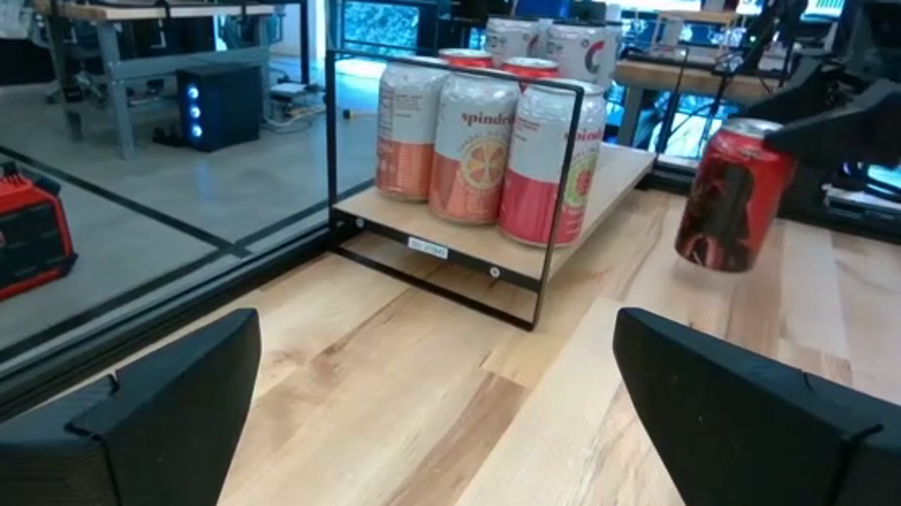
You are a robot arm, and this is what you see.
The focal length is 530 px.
### Which would survive longer if the image were gradually cropped from the left: the white Spindrift can @ 534,180 or the red can @ 743,180?
the red can

### If the photo is flipped horizontally, on which side of the white Spindrift can @ 534,180 would the red can @ 743,180 appear: right or left?
left

